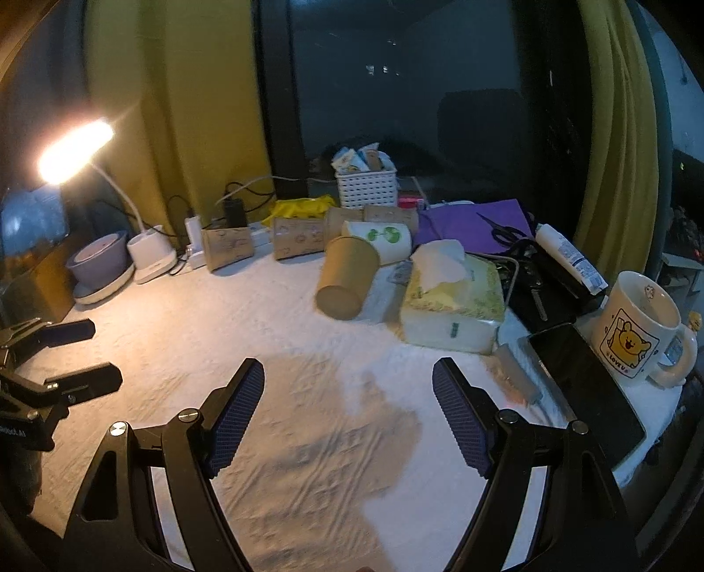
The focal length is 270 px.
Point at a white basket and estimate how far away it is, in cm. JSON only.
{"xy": [367, 188], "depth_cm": 43.0}
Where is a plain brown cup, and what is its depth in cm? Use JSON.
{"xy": [347, 279], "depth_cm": 27.7}
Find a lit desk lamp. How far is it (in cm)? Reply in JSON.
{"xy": [149, 260], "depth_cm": 44.4}
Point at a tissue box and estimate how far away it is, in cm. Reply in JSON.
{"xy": [453, 303], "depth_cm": 21.8}
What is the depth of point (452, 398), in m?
0.09
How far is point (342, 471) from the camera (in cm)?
15.9
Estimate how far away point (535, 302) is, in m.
0.25
